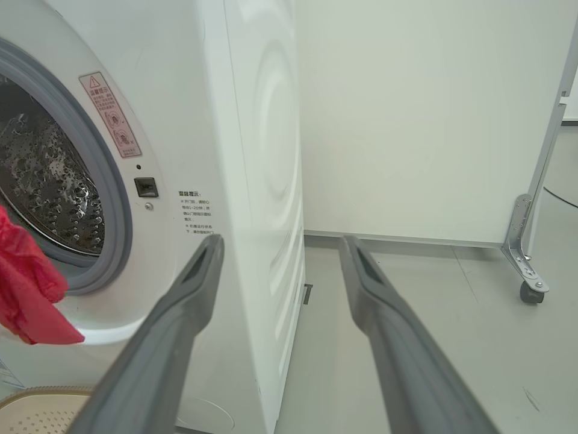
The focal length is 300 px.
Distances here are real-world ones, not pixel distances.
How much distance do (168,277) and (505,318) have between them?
0.758 meters

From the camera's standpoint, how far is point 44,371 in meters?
0.446

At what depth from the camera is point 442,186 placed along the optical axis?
814 millimetres

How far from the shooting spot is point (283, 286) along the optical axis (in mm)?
499

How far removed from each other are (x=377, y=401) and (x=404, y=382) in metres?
0.564

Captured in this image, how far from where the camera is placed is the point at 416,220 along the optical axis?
0.863 meters

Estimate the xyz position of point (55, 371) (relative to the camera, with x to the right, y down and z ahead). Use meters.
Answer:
(-0.389, 0.256, 0.438)

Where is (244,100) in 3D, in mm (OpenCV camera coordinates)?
(-44, -112, 289)

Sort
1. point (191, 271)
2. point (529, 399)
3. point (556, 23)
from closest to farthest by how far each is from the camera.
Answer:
point (191, 271)
point (529, 399)
point (556, 23)

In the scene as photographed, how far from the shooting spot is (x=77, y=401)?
1.312 ft

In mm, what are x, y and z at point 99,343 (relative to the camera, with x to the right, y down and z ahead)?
(-264, 174, 376)

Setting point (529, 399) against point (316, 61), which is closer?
point (529, 399)

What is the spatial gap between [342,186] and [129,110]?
2.230 ft

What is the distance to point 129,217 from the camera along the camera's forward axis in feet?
0.985

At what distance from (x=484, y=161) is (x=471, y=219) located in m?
0.157

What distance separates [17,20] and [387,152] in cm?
74.7

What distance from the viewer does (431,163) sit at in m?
0.797

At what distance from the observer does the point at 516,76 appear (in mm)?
694

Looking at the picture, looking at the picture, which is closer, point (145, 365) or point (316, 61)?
point (145, 365)

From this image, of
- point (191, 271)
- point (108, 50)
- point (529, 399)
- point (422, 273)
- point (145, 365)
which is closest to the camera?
point (145, 365)

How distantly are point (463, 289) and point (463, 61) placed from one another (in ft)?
1.787

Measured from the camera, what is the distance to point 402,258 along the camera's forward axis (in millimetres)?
927

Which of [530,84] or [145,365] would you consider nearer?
[145,365]
